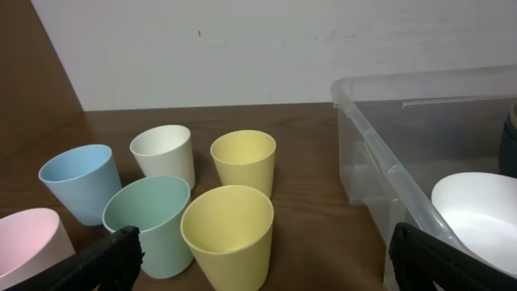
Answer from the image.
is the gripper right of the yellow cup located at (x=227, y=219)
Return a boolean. True
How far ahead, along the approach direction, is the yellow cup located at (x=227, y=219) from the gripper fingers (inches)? 5.3 in.
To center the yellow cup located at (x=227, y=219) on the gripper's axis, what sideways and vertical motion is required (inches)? Left 1.3 in and down 4.4 in.
